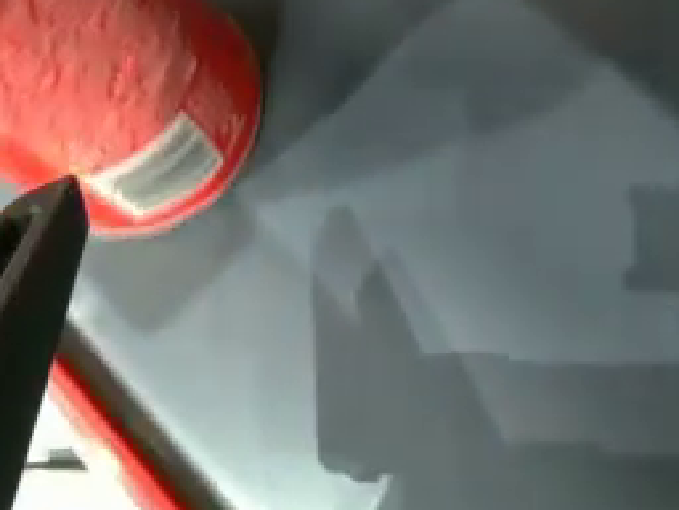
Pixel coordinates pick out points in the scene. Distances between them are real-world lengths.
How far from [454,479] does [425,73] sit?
0.348ft

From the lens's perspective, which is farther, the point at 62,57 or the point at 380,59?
the point at 380,59

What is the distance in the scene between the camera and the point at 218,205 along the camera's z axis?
23.3cm

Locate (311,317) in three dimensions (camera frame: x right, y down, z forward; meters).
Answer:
(-0.007, 0.016, 0.222)

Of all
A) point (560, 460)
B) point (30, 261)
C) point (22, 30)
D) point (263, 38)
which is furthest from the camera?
point (263, 38)

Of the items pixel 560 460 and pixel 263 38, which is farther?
pixel 263 38

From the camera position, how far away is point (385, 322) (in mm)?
218

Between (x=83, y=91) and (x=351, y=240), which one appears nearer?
(x=83, y=91)

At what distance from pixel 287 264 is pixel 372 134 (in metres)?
0.04

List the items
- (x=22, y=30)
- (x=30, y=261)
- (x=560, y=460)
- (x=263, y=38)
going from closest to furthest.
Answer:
(x=30, y=261) < (x=22, y=30) < (x=560, y=460) < (x=263, y=38)

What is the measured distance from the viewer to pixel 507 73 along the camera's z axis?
230mm

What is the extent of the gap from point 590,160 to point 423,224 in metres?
0.05

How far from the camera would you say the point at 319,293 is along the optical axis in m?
0.22

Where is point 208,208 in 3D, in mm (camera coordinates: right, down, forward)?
(-35, -13, 233)

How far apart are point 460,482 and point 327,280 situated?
59mm

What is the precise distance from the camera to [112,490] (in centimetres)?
21.9

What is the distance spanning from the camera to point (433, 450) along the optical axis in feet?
0.69

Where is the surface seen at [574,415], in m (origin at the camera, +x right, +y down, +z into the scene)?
(0.056, 0.038, 0.206)

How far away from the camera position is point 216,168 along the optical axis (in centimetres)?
21.8

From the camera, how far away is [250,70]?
22.7 cm

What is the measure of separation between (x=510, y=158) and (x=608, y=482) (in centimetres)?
8.3

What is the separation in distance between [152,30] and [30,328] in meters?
0.09

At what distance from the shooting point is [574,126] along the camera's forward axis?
223mm
